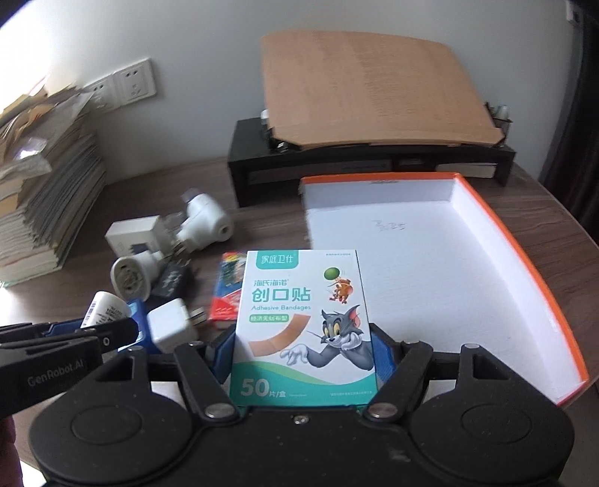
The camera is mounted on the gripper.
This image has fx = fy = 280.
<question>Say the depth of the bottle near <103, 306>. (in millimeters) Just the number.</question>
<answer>152</answer>
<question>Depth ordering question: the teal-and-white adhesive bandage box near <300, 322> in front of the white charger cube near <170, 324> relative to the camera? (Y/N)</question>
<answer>Y</answer>
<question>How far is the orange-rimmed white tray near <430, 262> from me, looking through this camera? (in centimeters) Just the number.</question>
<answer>29.3</answer>
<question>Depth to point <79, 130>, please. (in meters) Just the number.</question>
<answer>0.403</answer>
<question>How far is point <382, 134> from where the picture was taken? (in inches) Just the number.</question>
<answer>12.9</answer>
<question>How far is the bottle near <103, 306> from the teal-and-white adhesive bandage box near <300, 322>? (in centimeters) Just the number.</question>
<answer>13.5</answer>
